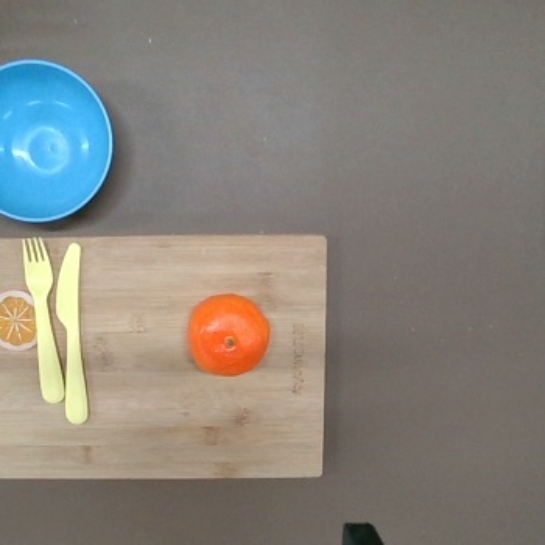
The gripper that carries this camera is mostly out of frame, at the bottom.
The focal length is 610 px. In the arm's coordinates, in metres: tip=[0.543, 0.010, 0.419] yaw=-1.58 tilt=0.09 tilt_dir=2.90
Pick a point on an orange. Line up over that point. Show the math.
Orange: at (228, 326)
Spot straight below the gripper: (201, 304)
Error right in the picture ≈ 0.023 m
Error up in the picture ≈ -0.015 m
Picture right, in the arm's axes = (cos(yaw), sin(yaw)) = (cos(-1.58), sin(-1.58)) = (-0.009, -1.000)
Picture up, in the arm's axes = (-sin(yaw), cos(yaw)) = (1.000, -0.009)
Move = error right × picture right + error up × picture up = 0.023 × (-0.009, -1.000) + (-0.015) × (1.000, -0.009) = (-0.015, -0.023) m
New position = tip + move = (0.543, 0.010) + (-0.015, -0.023) = (0.528, -0.013) m
Distance to move = √((-0.015)² + (-0.023)²) = 0.027 m
Lined up already (within 0.02 m)? 0.027 ≥ 0.02, so no
